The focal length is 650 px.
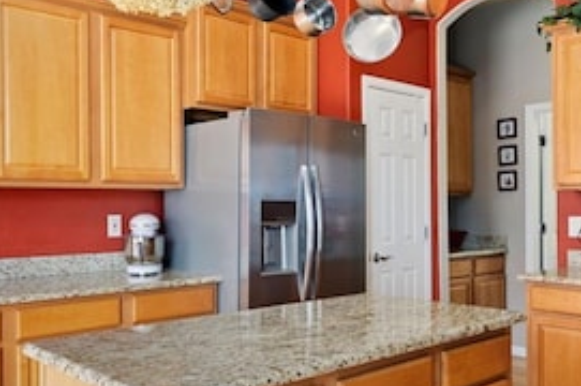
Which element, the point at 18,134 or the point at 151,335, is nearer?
the point at 151,335

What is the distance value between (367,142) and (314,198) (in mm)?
843

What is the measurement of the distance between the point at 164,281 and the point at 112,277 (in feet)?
1.04

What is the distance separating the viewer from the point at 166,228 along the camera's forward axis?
3819 mm

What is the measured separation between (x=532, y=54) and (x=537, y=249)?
5.44 feet

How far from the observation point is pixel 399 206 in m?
4.55

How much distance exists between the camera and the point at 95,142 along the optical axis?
10.9 ft

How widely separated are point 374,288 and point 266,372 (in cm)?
295

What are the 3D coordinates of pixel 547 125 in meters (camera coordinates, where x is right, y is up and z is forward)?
(2.14, 0.56, 5.40)

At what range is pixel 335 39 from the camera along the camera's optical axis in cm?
432

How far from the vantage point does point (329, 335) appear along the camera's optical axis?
1.86 m

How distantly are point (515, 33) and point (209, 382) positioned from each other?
16.6 feet

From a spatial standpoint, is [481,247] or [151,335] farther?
[481,247]

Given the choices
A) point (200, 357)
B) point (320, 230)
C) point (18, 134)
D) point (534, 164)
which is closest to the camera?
point (200, 357)

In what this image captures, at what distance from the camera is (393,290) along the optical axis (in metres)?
4.50

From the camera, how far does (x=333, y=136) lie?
12.5 feet

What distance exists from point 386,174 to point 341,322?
2.53 metres

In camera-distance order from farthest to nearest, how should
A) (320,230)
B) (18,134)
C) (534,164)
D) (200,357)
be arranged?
(534,164) → (320,230) → (18,134) → (200,357)

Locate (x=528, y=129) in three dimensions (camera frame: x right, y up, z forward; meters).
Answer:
(2.02, 0.53, 5.50)

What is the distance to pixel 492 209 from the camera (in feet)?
19.0

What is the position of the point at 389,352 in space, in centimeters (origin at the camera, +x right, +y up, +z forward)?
(26, -43, 172)

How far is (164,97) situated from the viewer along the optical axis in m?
3.57

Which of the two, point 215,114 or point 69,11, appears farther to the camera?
point 215,114
